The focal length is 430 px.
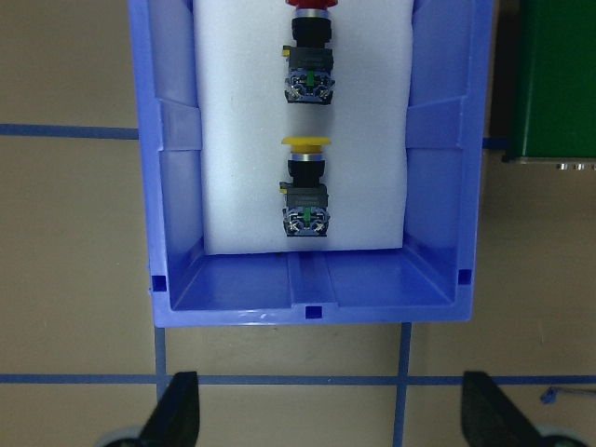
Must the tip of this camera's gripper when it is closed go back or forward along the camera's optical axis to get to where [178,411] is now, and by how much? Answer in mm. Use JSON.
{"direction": "back", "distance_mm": 38}

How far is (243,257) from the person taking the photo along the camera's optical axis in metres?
0.37

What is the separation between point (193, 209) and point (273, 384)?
20.6 centimetres

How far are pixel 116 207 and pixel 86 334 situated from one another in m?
0.13

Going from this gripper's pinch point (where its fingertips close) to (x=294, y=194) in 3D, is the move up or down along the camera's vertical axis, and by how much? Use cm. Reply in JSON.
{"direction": "up", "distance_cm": 8.1}

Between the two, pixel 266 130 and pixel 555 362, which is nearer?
pixel 266 130

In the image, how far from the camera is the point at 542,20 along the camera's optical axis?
30.9 cm

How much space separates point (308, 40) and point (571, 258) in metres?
0.33

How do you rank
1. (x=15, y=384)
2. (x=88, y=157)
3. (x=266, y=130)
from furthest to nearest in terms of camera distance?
1. (x=15, y=384)
2. (x=88, y=157)
3. (x=266, y=130)

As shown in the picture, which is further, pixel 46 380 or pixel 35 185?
pixel 46 380

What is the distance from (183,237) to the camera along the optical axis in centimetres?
30.3

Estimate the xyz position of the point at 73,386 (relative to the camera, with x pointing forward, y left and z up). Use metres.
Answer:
(0.422, 0.223, -0.157)

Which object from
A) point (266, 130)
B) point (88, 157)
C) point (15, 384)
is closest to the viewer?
point (266, 130)

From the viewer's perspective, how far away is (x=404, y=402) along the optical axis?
442 millimetres

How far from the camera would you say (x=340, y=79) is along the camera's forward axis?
0.35 m

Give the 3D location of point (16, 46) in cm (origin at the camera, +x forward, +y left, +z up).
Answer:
(35.8, 23.7, 15.0)

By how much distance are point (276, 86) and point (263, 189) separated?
84mm

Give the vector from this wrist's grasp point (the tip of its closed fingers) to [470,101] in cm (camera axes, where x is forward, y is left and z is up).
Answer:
(9.0, -8.6, 12.9)

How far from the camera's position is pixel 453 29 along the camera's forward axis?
0.878 ft

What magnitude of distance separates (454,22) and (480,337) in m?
0.30

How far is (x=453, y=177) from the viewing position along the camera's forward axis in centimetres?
27.2

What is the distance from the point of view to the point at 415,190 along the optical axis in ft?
1.12

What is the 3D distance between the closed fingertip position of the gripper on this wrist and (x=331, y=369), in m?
0.28

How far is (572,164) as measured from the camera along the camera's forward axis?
33.2 centimetres

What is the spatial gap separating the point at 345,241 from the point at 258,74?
15.4 cm

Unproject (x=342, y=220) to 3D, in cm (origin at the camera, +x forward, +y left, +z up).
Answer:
(36.8, -3.6, 0.4)
